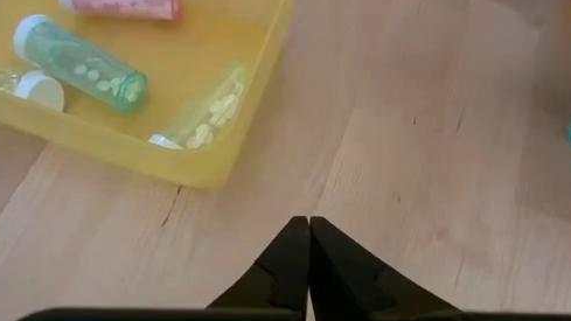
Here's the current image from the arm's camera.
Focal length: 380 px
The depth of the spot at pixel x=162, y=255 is 17.9 centimetres.
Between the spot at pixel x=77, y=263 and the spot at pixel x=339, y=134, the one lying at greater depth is the spot at pixel x=339, y=134.
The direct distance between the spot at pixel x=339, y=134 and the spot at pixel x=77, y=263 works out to 14.8 centimetres.
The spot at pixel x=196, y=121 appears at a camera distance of 20.5 centimetres.
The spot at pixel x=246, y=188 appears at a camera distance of 19.5 centimetres.
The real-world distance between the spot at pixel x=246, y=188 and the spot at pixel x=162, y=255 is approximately 5.2 centimetres.
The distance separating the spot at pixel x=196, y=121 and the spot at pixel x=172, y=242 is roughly 6.6 centimetres.
